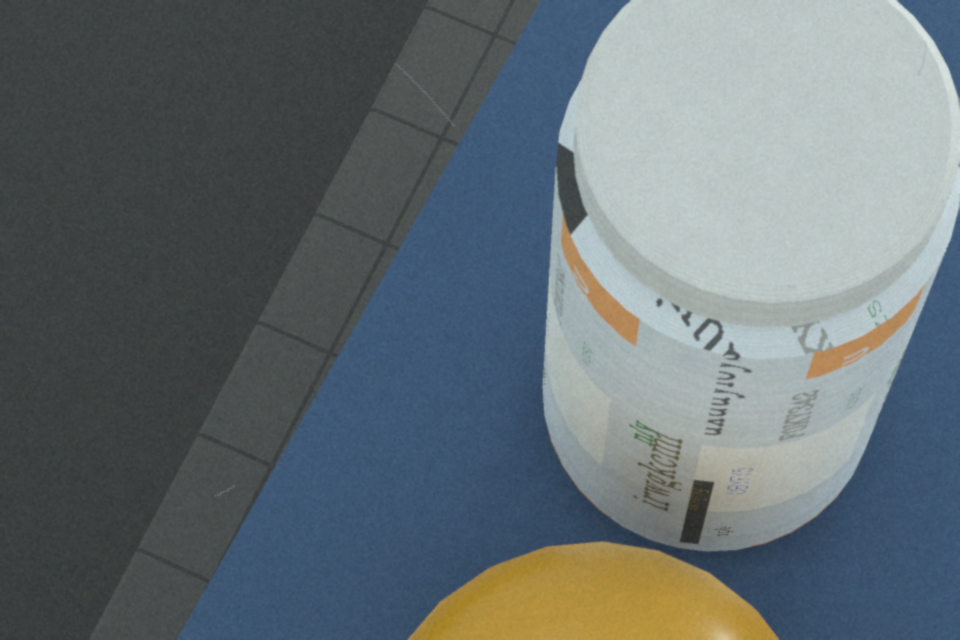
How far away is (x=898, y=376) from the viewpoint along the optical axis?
571mm

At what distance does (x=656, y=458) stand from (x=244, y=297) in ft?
3.66

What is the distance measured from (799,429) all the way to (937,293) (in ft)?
0.34

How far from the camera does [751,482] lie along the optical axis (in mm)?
510

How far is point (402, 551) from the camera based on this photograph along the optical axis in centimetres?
55.8

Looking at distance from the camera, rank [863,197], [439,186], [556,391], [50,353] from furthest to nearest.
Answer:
[50,353], [439,186], [556,391], [863,197]

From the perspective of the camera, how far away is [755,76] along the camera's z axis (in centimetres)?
44.4

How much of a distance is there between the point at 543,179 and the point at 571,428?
0.08m

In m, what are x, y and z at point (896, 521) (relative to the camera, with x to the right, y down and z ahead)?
(0.085, 0.041, 0.560)

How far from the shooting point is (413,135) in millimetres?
963

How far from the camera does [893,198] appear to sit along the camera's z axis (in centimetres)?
43.7

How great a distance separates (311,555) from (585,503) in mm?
57

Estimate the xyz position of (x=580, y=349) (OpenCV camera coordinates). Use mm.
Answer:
(18, 5, 490)

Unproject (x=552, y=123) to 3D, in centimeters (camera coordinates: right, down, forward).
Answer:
(1.6, -4.2, 59.2)

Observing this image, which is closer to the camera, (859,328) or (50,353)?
(859,328)

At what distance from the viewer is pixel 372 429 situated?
1.861ft

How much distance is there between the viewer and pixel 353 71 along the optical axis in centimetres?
166.2

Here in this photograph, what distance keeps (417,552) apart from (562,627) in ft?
0.28

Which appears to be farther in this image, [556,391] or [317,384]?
[317,384]

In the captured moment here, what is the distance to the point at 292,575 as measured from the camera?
556mm

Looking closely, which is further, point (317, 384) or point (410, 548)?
point (317, 384)

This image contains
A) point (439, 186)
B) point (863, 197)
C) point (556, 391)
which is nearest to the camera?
point (863, 197)
